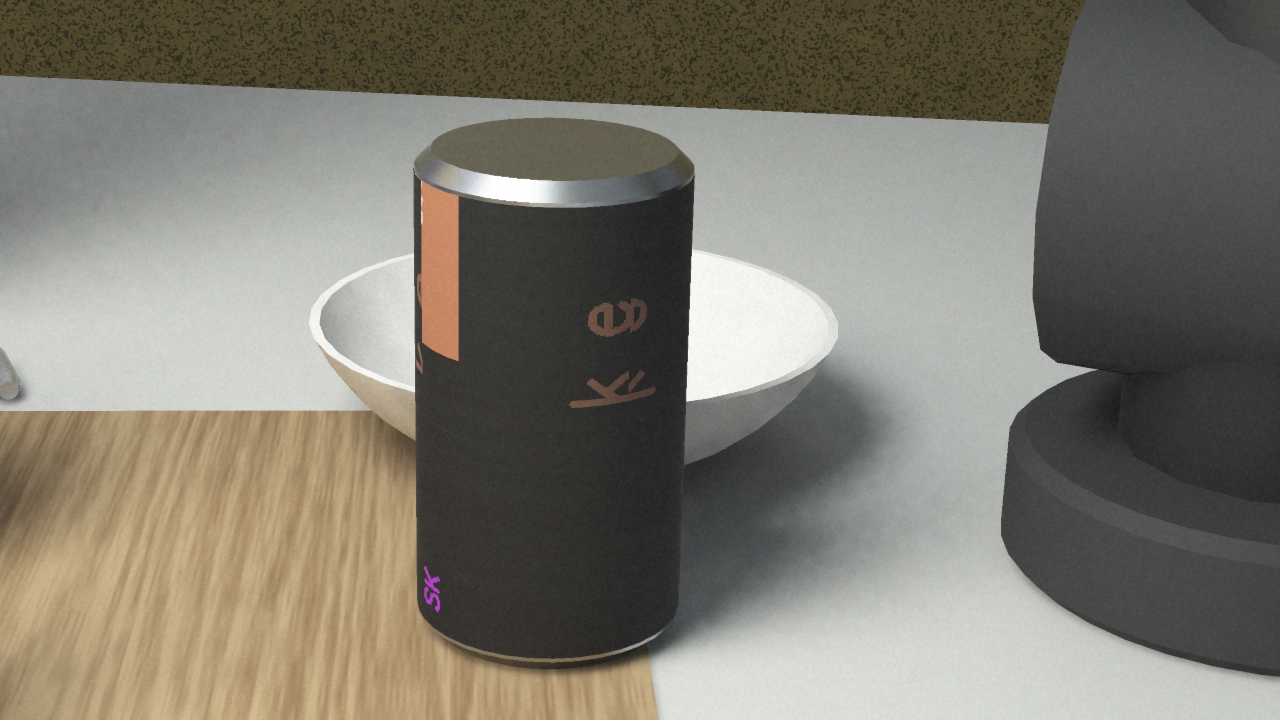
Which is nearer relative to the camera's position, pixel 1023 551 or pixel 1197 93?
pixel 1197 93

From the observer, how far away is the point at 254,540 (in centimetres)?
58.6

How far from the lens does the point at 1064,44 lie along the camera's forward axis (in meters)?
3.157

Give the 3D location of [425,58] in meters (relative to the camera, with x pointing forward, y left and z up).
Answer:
(3.192, 0.316, 0.445)

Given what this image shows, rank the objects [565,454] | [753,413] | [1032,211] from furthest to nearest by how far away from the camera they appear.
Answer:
1. [1032,211]
2. [753,413]
3. [565,454]

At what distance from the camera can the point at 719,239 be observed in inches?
33.94

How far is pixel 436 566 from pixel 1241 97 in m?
0.223

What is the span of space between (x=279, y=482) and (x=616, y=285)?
175 mm

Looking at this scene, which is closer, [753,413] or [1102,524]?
[1102,524]

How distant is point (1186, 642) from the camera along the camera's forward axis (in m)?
0.533

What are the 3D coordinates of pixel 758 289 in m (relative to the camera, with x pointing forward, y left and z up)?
(0.694, -0.038, 0.023)

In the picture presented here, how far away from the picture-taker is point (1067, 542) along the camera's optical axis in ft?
1.811

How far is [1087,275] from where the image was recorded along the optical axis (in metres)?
0.535

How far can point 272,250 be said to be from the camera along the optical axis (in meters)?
0.832

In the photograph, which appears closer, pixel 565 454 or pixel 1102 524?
pixel 565 454

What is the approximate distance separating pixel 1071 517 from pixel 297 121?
22.27 inches

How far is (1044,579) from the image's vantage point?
56.3 cm

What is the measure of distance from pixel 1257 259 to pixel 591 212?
0.528 feet

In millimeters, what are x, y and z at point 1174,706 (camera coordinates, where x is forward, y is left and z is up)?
(516, -127, -83)

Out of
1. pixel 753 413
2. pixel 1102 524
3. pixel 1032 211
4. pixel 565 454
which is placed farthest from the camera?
pixel 1032 211

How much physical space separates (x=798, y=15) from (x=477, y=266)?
2.723 meters

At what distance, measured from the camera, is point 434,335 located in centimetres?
50.3

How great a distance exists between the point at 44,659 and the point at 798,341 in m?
0.253
